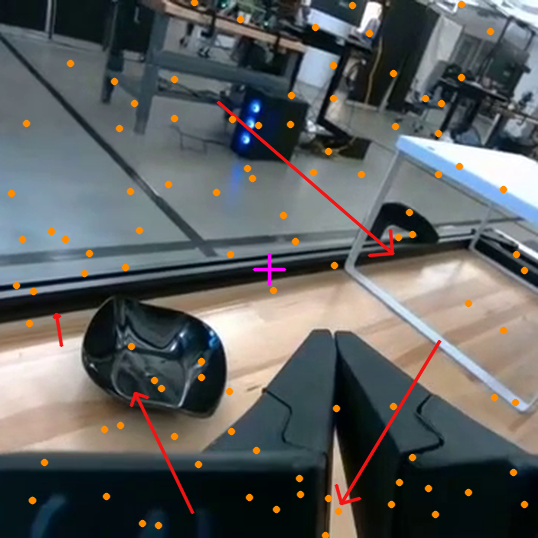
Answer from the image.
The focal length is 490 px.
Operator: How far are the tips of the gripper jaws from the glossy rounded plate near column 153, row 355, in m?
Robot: 0.215
